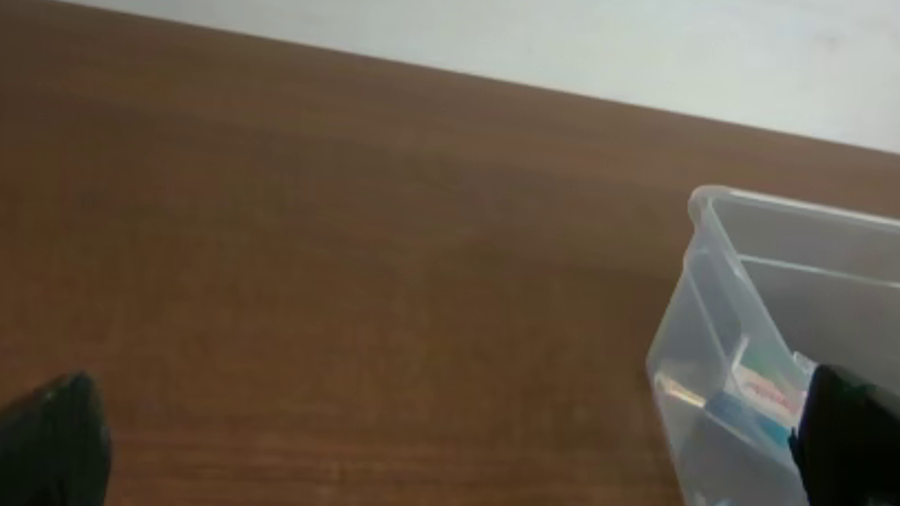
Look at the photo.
**Tell me the sideways distance I'd have to cover to line up with the container at 863,292. I need it in centimetres. Digits only. Use signs: + is left.**
-20.0

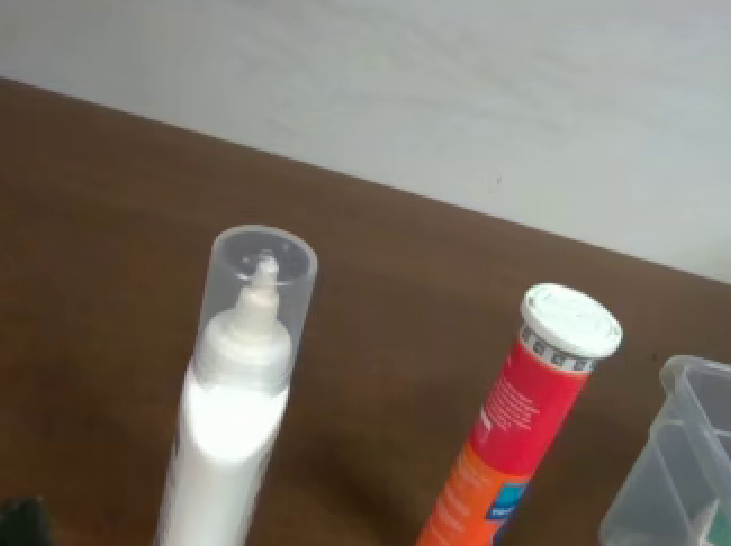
**Tell me the sideways distance I'd have to cover to line up with the white bottle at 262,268. I need it in centimetres. Digits only. Use signs: + is left.**
4.1

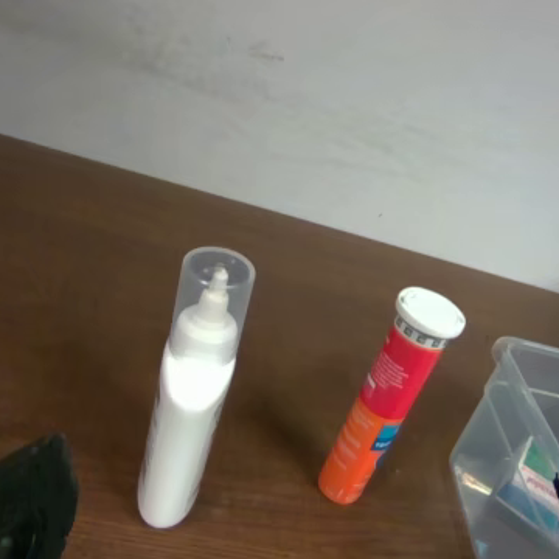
**Tell me the sideways distance I'd have to cover to line up with the white bottle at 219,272. I need it in centimetres. Digits only. Use signs: + is left.**
4.1

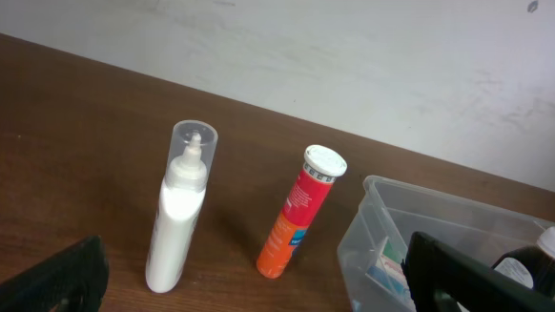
**Tell me the sideways distance I'd have to cover to line up with the white bottle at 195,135. I need it in centimetres. Digits only. Positive means left.**
4.0

